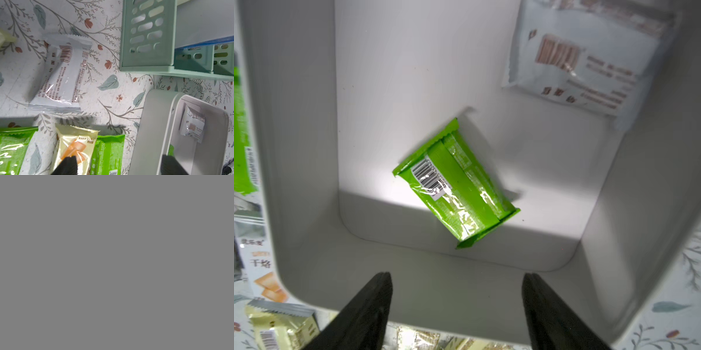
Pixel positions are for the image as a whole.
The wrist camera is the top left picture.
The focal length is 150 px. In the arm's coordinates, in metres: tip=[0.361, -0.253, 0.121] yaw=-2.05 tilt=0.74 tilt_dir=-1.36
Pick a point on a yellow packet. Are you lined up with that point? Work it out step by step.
Yellow packet: at (75, 148)
Going straight down, the gripper lands at: (68, 123)
Gap right in the image ≈ 0.004 m
Gap up in the image ≈ -0.025 m
Image right, in the arm's axes = (cos(yaw), sin(yaw)) = (cos(-2.05), sin(-2.05)) = (-0.461, -0.887)
Image up, in the arm's axes = (-sin(yaw), cos(yaw)) = (0.887, -0.461)
Move = gap right × image right + gap up × image up = 0.004 × (-0.461, -0.887) + (-0.025) × (0.887, -0.461) = (-0.024, 0.008) m
Target = tip + move = (0.361, -0.253) + (-0.024, 0.008) = (0.337, -0.245) m
Length of the move = √((-0.024)² + 0.008²) = 0.025 m
Lined up (within 0.02 m)? 0.025 ≥ 0.02, so no
